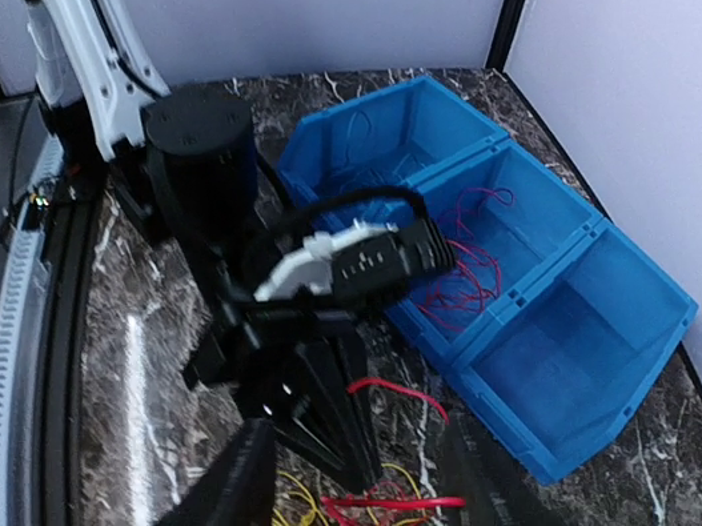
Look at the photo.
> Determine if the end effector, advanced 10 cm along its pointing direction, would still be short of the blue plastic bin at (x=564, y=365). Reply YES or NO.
YES.
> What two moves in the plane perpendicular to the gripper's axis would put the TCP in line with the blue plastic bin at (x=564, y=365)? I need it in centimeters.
Right: 23.0 cm / down: 27.0 cm.
